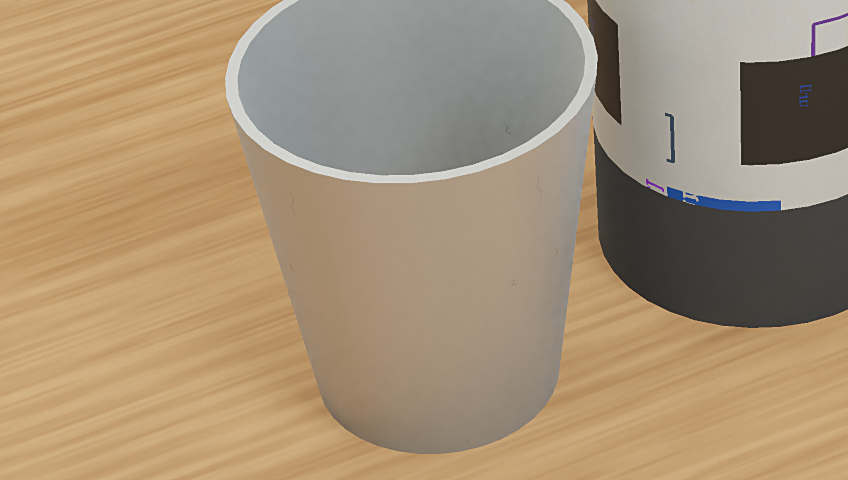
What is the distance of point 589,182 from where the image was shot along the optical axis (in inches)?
35.21

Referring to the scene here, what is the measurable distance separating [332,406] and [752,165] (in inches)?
4.94

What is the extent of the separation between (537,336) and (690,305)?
0.206 feet

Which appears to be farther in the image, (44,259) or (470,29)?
(44,259)

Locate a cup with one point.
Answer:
(428, 255)

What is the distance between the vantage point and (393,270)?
76.1 centimetres

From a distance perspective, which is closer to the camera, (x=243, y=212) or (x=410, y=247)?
(x=410, y=247)

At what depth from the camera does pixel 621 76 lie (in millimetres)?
812

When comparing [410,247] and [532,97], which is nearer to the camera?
[410,247]

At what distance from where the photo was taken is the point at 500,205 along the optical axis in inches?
29.59

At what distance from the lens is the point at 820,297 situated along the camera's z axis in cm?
83.7

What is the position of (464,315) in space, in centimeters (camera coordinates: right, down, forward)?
(1.0, 1.9, 77.5)

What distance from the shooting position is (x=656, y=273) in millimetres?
844

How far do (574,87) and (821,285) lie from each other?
97 millimetres

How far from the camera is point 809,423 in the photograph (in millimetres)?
811

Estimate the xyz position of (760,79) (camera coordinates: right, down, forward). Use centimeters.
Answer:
(8.4, -4.0, 78.9)

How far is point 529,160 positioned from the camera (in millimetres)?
747
